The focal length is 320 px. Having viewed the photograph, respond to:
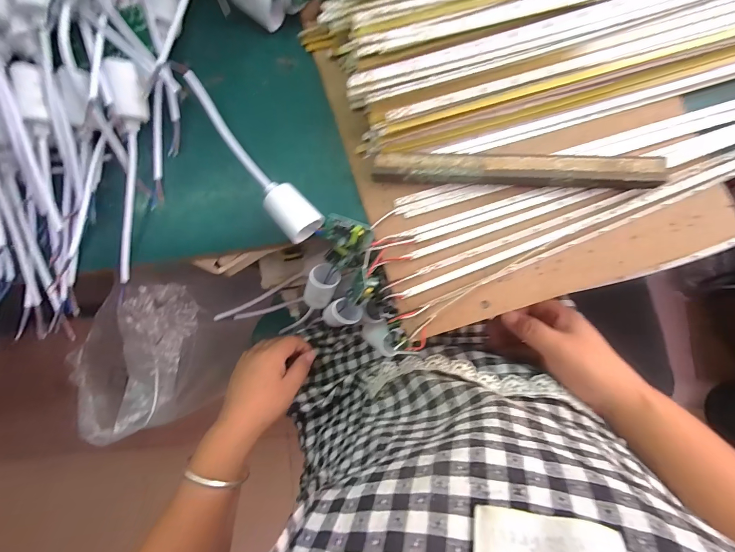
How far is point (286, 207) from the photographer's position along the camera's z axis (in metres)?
0.261

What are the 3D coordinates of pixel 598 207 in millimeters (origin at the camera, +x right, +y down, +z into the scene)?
(182, -54, 254)

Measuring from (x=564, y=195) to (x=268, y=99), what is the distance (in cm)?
27.3

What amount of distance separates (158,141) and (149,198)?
0.054 m

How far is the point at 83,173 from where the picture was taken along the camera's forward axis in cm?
29.6

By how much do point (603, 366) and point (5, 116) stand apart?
1.713 ft

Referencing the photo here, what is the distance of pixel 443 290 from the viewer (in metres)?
0.263

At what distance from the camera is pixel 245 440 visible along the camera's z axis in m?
0.313

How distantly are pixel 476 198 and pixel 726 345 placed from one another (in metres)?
1.064

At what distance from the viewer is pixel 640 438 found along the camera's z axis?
25.0cm

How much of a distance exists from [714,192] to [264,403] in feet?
1.394

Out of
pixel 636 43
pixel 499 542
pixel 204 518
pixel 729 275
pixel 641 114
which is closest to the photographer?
pixel 499 542

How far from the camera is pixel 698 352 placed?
893 mm

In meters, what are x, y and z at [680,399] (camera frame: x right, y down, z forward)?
(0.889, 0.351, 0.915)

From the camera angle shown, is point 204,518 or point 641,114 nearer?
point 641,114

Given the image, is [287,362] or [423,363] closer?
[423,363]

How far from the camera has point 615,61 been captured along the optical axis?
0.791 feet

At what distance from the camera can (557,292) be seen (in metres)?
0.253

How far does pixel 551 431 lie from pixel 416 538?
11.1cm

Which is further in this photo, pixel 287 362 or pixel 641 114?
pixel 287 362

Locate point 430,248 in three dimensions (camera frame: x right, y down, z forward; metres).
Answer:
(0.052, -0.023, 0.267)

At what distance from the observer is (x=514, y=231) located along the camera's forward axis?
0.261 metres

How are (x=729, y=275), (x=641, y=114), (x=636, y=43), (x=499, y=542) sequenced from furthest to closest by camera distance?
(x=729, y=275) > (x=641, y=114) > (x=636, y=43) > (x=499, y=542)
